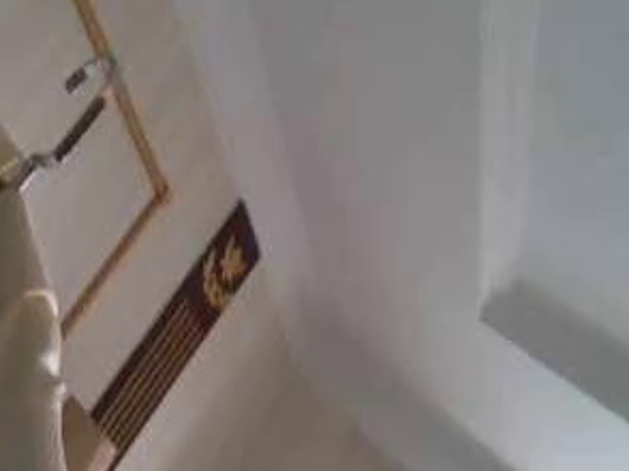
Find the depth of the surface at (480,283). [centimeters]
268.2 centimeters
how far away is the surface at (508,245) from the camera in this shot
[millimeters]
2602 millimeters
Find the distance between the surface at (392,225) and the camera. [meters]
2.844 meters
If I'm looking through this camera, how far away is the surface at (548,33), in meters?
2.010 meters
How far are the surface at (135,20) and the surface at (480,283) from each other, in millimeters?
1420 millimeters
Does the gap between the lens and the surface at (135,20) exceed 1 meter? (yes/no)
yes
